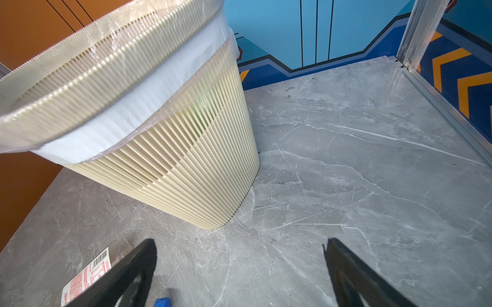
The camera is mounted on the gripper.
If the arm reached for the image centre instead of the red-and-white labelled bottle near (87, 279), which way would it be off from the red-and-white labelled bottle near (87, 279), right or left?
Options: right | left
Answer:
right
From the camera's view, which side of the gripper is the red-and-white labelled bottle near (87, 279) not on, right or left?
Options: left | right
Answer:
right
